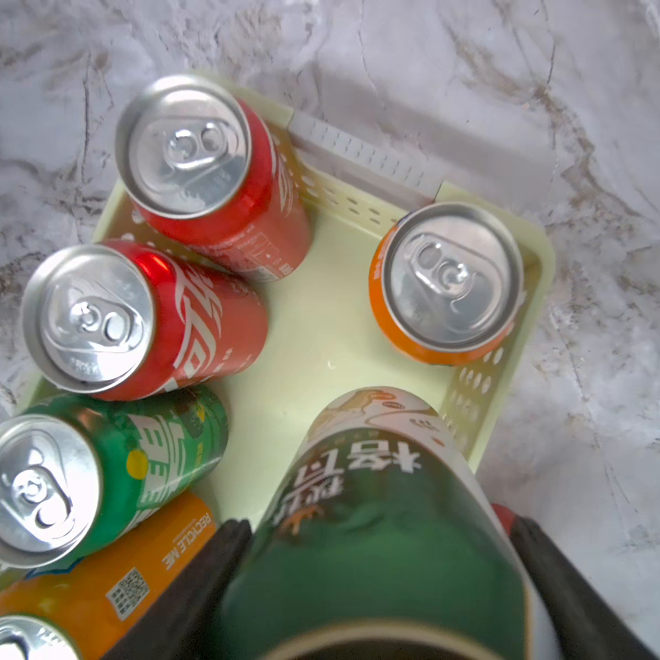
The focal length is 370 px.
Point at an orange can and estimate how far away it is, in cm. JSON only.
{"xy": [445, 282], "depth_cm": 14.3}
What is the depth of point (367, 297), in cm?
25.7
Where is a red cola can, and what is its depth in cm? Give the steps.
Position in the image: (203, 170)
Edge pixels: (175, 239), (260, 119)
Apparent span = sqrt((260 - 175)**2 + (239 - 119)**2) = 147 px
True span ~ 5.9 cm
Distance = focal length * true span / apparent span = 370 * 5.9 / 147 = 14.9 cm
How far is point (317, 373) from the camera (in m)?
0.257
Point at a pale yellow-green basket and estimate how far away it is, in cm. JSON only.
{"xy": [328, 353], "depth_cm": 25.7}
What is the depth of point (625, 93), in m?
0.260
